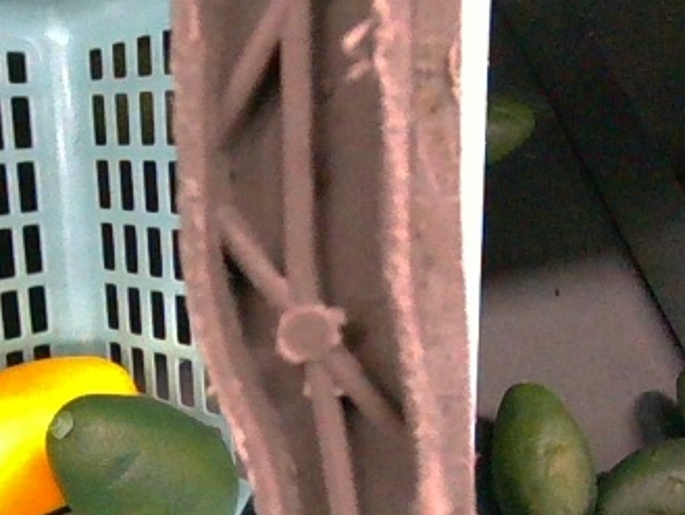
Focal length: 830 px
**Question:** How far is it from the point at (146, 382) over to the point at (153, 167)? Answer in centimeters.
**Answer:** Somewhere around 8.8cm.

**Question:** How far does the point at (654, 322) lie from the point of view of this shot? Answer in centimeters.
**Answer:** I'd estimate 64.4cm.

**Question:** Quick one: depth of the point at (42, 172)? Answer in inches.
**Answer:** Depth: 13.3in.

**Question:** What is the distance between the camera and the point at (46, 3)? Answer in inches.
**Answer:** Estimated at 12.5in.

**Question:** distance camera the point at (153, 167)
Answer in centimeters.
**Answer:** Around 32.4cm.

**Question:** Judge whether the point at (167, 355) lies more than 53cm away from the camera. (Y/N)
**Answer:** N

